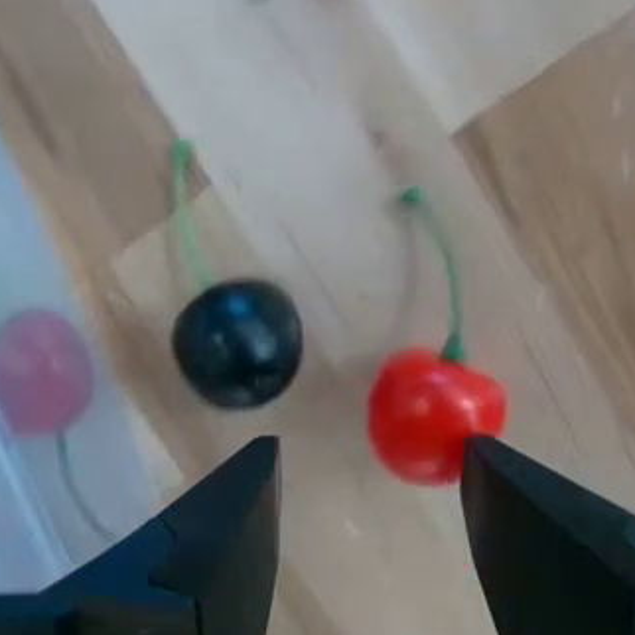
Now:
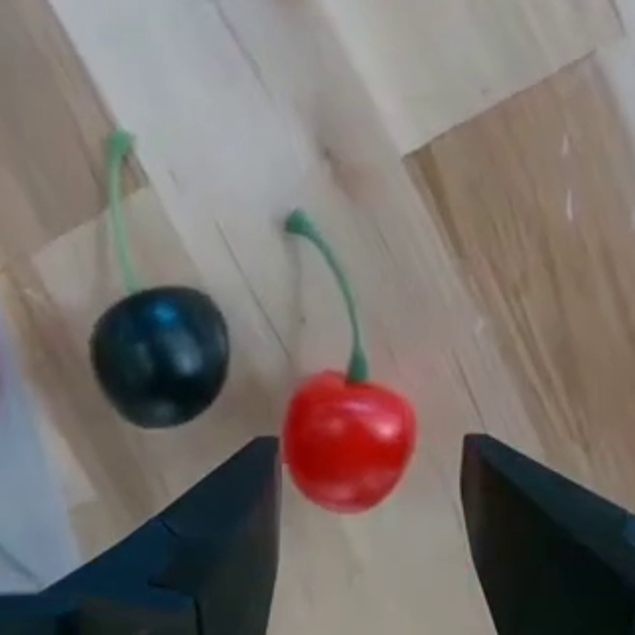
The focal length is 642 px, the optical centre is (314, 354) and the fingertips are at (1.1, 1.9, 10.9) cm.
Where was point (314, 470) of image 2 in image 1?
[399, 446]
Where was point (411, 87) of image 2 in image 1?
[454, 66]
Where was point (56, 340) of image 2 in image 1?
[139, 339]
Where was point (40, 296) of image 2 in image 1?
[122, 300]
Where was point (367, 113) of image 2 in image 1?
[413, 96]
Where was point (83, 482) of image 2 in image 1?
[172, 467]
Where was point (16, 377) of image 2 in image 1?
[105, 374]
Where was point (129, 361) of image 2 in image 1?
[207, 351]
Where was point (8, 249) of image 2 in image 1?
[89, 256]
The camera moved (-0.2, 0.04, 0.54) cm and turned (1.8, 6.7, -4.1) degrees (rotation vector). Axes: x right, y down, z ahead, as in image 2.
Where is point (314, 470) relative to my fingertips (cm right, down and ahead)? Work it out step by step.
Same point in image 1: (399, 446)
Lens distortion: small
With the camera's turn undone = (399, 446) rotated by (-1.8, -6.7, 4.1) degrees = (316, 469)
Disparity in x = 316 − 314 = 2 px, too small to triangulate
Depth ≈ 11.9 cm
Right of the camera = (x − centre x) × depth ÷ focal length = (314 − 314) × 11.9 ÷ 642 = 0.0 cm
Down from the camera = (y − centre y) × depth ÷ focal length = (470 − 354) × 11.9 ÷ 642 = 2.2 cm
Offset = (right, down, depth) − fingertips = (0.0, 2.2, 11.9) − (1.1, 1.9, 10.9) = (-1.1, 0.3, 1.0) cm
Between the fingers? maybe
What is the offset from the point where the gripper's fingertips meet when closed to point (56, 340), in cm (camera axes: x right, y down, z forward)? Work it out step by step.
Same point in image 1: (139, 339)
Lens distortion: small
With the camera's turn undone = (139, 339) rotated by (-1.8, -6.7, 4.1) degrees = (56, 343)
Disparity in y = 343 − 340 = 3 px, too small to triangulate
Depth ≈ 13.1 cm
Right of the camera = (x − centre x) × depth ÷ focal length = (56 − 314) × 13.1 ÷ 642 = -5.3 cm
Down from the camera = (y − centre y) × depth ÷ focal length = (340 − 354) × 13.1 ÷ 642 = -0.3 cm
Offset = (right, down, depth) − fingertips = (-5.3, -0.3, 13.1) − (1.1, 1.9, 10.9) = (-6.4, -2.2, 2.2) cm
Between the fingers? no
